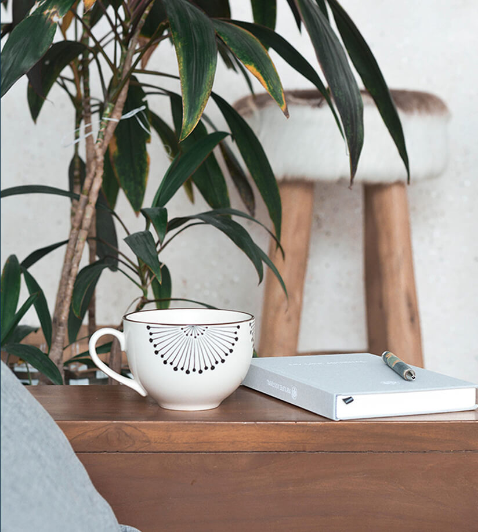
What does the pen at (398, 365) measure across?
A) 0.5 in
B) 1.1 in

A

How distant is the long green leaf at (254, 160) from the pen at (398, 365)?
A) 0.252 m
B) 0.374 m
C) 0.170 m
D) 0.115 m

B

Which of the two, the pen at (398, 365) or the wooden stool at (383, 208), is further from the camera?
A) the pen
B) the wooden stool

B

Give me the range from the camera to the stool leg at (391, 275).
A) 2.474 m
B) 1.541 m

B

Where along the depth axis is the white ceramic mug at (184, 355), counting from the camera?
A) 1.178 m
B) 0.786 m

B

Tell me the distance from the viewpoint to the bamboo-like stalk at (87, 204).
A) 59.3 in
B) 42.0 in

B

